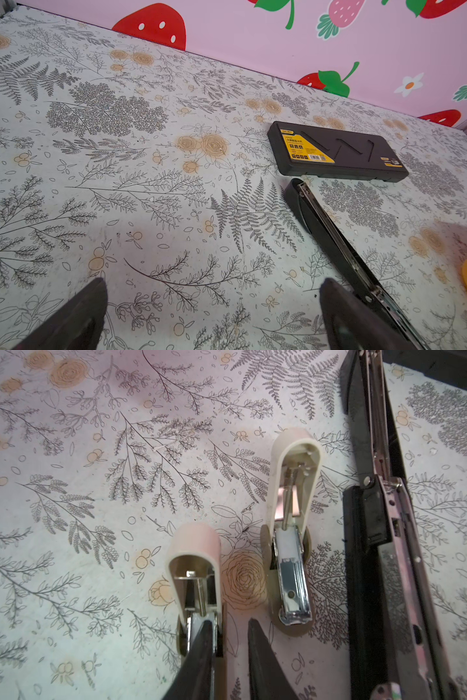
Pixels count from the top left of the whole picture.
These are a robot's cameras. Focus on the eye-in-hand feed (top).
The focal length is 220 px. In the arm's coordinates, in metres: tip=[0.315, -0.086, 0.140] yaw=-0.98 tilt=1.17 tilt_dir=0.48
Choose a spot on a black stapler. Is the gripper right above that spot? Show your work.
Black stapler: at (336, 244)
Where the gripper would land: (174, 326)
Error right in the picture ≈ 0.178 m
Error up in the picture ≈ 0.073 m
Picture right, in the arm's axes = (cos(yaw), sin(yaw)) = (cos(-0.98), sin(-0.98)) = (0.557, -0.830)
Picture up, in the arm's axes = (-sin(yaw), cos(yaw)) = (0.830, 0.557)
Move = error right × picture right + error up × picture up = 0.178 × (0.557, -0.830) + 0.073 × (0.830, 0.557) = (0.160, -0.107) m
Target = tip + move = (0.315, -0.086) + (0.160, -0.107) = (0.475, -0.193) m
Distance to move = √(0.160² + (-0.107)²) = 0.192 m
Lined up (within 0.02 m)? 0.192 ≥ 0.02, so no
